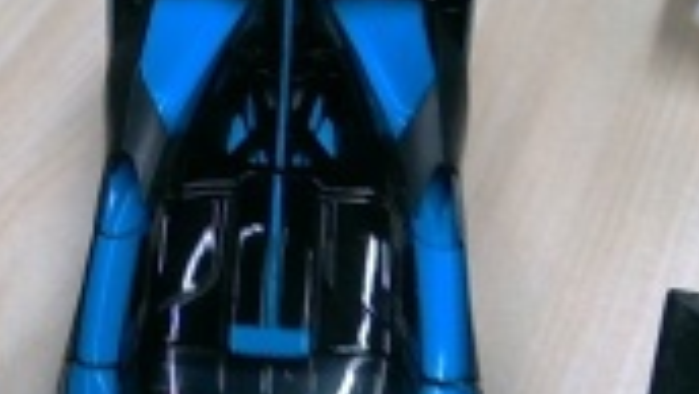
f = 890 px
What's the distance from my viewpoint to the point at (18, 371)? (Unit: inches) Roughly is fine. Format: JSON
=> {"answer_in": 6}
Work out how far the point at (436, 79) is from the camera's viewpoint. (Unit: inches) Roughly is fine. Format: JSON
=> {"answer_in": 6}
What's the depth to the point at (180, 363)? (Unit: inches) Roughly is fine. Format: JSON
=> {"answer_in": 5}
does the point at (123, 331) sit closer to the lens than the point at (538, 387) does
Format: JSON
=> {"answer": true}
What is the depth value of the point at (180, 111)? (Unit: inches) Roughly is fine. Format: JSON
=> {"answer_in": 6}
